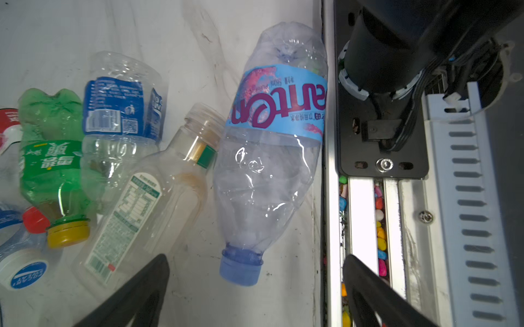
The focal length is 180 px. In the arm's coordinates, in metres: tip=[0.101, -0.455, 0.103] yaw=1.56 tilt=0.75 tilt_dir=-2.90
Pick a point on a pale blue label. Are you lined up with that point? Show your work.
Pale blue label: pixel (279, 123)
Going straight down, the gripper lands at: (272, 247)
Offset right in the image: about 0.011 m
Offset up in the image: about 0.085 m
Image right, in the arm's axes = (cos(yaw), sin(yaw)) = (cos(1.56), sin(1.56)) = (0.011, 1.000)
Image up, in the arm's axes = (-sin(yaw), cos(yaw)) = (-1.000, 0.011)
Move = offset right * image right + offset up * image up = 0.011 * (0.011, 1.000) + 0.085 * (-1.000, 0.011) = (-0.085, 0.012) m
New position = tip + move = (0.101, -0.455) + (-0.085, 0.012) = (0.016, -0.443) m
Distance to move = sqrt((-0.085)^2 + 0.012^2) = 0.086 m
Lined up (within 0.02 m)? 0.086 >= 0.02, so no
